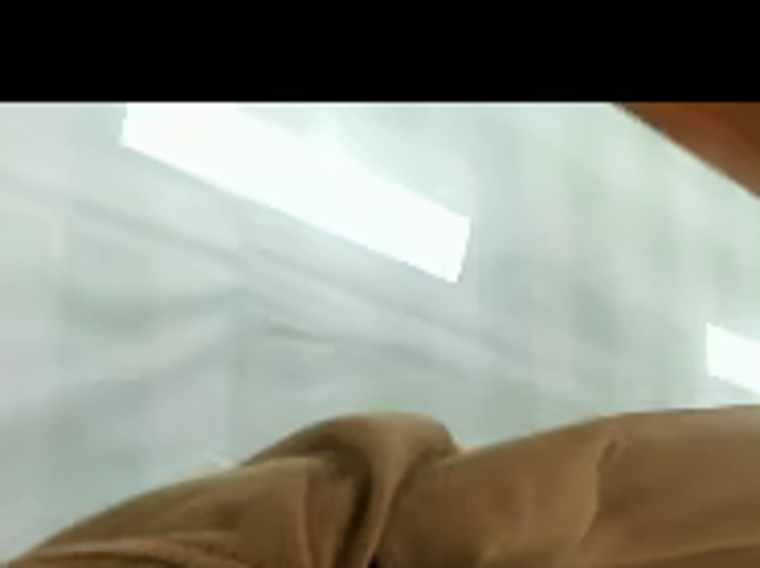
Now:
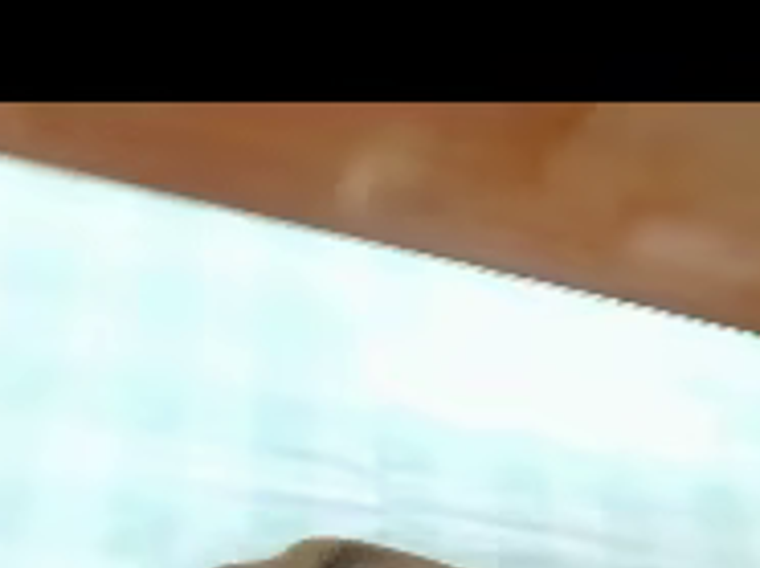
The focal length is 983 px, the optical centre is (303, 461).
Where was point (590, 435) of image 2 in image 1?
[478, 208]
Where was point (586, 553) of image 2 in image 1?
[459, 355]
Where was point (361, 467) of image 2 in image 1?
[209, 192]
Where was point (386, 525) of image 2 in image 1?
[233, 278]
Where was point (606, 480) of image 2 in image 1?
[489, 268]
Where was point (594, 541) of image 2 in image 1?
[469, 341]
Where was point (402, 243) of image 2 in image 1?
out of view
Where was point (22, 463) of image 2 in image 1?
out of view
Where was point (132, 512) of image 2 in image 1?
out of view
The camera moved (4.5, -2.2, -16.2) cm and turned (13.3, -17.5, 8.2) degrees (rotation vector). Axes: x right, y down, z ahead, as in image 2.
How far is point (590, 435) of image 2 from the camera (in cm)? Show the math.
Same point in image 1: (478, 208)
Lens distortion: small
Without the rotation = (478, 208) rotated by (-13.3, 17.5, -8.2) degrees = (778, 383)
Parallax in x = 778 − 590 = 188 px
Pixels from centre = 778 − 303 = 475 px
Depth = (focal length × move right − pixels from centre × move ahead) / parallax = (983 × 4.5 − 475 × (-16.2)) / 188 = (4423.5 − (-7695)) / 188 = 12118.5 / 188 = 64.5 cm
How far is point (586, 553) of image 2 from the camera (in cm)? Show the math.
Same point in image 1: (459, 355)
Lens distortion: small
Without the rotation = (459, 355) rotated by (-13.3, 17.5, -8.2) degrees = (791, 539)
Parallax in x = 791 − 586 = 205 px
Pixels from centre = 791 − 303 = 488 px
Depth = (focal length × move right − pixels from centre × move ahead) / parallax = (983 × 4.5 − 488 × (-16.2)) / 205 = (4423.5 − (-7905.6)) / 205 = 12329.1 / 205 = 60.1 cm
